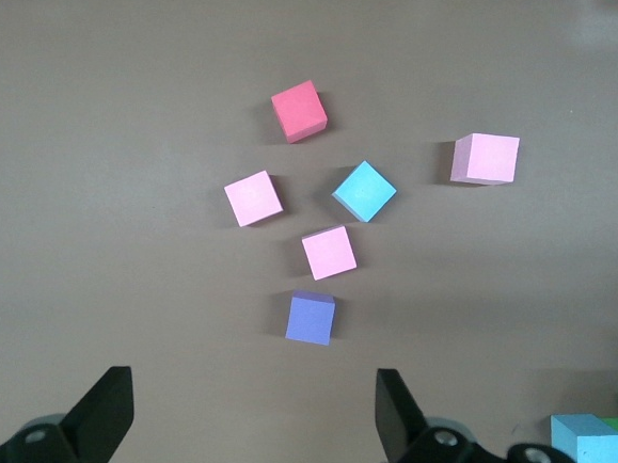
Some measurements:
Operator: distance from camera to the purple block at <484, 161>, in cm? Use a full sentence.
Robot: From the viewpoint of this photo, the purple block at <484, 161> is 55.3 cm away.
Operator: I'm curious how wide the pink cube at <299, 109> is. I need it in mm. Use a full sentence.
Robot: The estimated width of the pink cube at <299, 109> is 62 mm.
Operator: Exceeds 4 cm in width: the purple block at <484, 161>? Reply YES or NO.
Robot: YES
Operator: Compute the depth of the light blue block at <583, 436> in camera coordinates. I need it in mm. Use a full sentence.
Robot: The camera sees the light blue block at <583, 436> at a depth of 569 mm.
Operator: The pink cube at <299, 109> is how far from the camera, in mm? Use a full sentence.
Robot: From where the picture was taken, the pink cube at <299, 109> is about 564 mm away.
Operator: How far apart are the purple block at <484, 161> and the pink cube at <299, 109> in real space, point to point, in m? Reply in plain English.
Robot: Straight-line distance, the purple block at <484, 161> to the pink cube at <299, 109>: 0.258 m.
